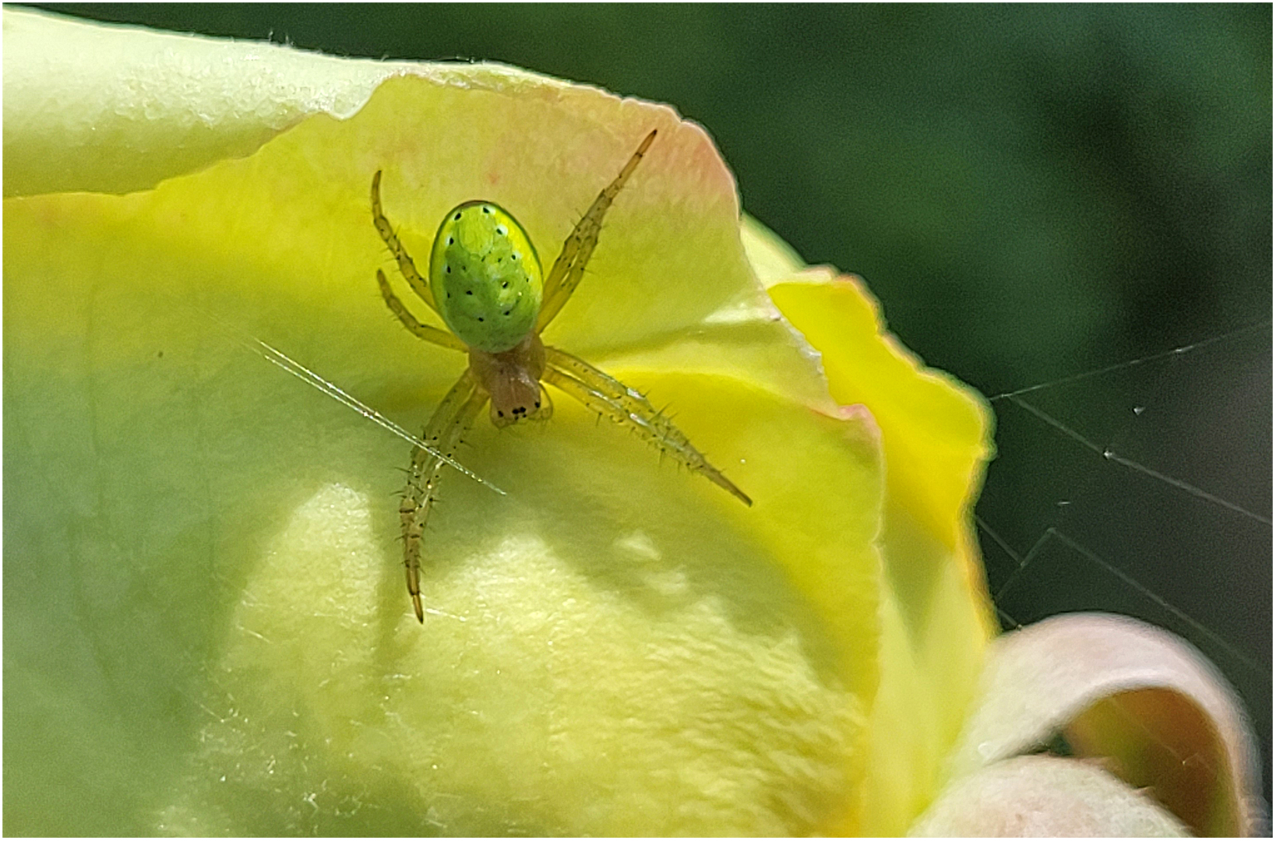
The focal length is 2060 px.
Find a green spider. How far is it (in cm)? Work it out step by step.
Location: (507, 341)
Endpoints: (422, 621), (491, 203)
Size in pixels = sqrt((491 - 422)^2 + (621 - 203)^2) = 424 px
True size ≈ 1.1 cm
Depth = focal length * true size / size in pixels = 2060 * 1.1 / 424 = 5.3 cm
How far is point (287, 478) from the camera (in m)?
0.05
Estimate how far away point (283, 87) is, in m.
0.05
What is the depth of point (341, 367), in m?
0.05
